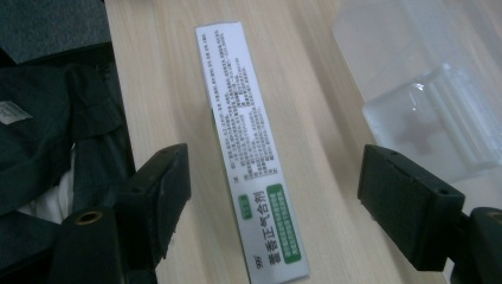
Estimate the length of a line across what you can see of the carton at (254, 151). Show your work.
Actual span ≈ 2.6 cm
Edges: (224, 158), (275, 147)
Apparent span = √((275 − 224)² + (158 − 147)²) = 52 px
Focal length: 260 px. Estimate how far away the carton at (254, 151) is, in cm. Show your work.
Depth = focal length × actual span / apparent span = 260 × 2.6 / 52 = 13.0 cm
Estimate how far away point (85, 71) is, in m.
0.328
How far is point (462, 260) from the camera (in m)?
0.065
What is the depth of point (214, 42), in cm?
14.4
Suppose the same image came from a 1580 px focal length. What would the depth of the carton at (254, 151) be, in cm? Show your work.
Depth = focal length × actual span / apparent span = 1580 × 2.6 / 52 = 79.0 cm
